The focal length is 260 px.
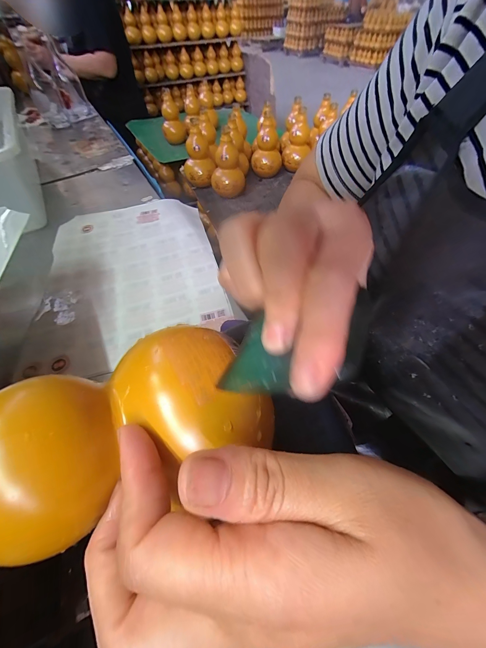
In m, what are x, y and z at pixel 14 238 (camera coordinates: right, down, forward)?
(-0.260, -0.097, 0.296)

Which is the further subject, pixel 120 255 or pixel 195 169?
pixel 195 169

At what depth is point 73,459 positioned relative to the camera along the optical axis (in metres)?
0.099

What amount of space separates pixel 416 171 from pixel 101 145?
908 mm

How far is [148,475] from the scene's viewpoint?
0.089 metres

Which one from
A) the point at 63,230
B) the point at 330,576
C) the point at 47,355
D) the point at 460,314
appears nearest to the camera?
the point at 330,576

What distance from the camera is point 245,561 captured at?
7.0 cm

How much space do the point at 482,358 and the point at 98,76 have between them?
1903 millimetres

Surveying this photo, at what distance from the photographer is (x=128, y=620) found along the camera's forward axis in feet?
0.254

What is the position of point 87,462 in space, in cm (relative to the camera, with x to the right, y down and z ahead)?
(-6.0, 5.4, 10.0)

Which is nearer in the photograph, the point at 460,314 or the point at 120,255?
the point at 460,314

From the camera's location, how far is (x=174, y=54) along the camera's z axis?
1.829 m

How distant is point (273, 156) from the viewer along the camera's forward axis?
835mm

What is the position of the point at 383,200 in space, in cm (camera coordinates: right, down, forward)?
(11.1, -9.8, 20.6)

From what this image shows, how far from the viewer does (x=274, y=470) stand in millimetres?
82

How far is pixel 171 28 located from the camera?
1.680m

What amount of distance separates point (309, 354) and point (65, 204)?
0.706m

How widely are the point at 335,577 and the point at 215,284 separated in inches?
14.38

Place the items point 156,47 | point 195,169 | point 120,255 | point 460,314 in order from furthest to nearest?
point 156,47
point 195,169
point 120,255
point 460,314

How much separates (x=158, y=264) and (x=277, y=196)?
52.7 cm

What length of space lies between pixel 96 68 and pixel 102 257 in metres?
1.424

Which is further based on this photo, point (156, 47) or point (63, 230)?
point (156, 47)

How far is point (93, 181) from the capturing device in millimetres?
640
